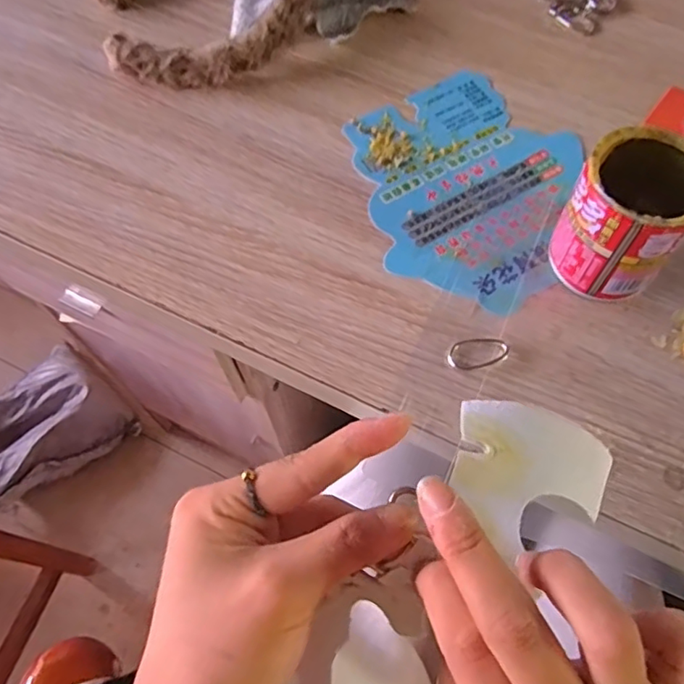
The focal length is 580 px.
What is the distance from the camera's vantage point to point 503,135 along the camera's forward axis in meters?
0.40

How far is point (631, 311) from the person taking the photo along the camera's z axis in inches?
13.13

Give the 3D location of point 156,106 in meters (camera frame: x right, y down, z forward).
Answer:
(-0.123, -0.157, 0.411)

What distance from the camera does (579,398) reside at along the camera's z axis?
1.016 feet

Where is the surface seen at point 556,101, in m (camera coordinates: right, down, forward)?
(0.151, -0.168, 0.413)

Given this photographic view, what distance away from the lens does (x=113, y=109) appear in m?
0.41

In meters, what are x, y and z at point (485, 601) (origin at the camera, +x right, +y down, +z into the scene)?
(0.041, 0.074, 0.156)

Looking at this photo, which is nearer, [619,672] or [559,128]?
[619,672]

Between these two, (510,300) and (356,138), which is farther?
(356,138)

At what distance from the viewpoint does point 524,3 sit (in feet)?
1.50

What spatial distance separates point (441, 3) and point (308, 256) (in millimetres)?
249

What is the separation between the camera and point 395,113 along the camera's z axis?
0.41 meters

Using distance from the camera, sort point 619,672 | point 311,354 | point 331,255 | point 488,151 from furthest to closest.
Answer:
point 488,151, point 331,255, point 311,354, point 619,672

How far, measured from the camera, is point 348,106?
1.353ft

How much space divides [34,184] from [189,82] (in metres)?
0.12

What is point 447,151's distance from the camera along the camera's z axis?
38.9 centimetres

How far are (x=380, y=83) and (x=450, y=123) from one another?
0.06m

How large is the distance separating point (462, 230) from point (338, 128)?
114 mm

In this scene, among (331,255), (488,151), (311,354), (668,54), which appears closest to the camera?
(311,354)

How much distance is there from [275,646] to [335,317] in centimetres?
19.4

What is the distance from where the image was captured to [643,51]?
0.43 m

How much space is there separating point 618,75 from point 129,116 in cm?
34.4

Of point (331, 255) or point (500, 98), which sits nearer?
point (331, 255)
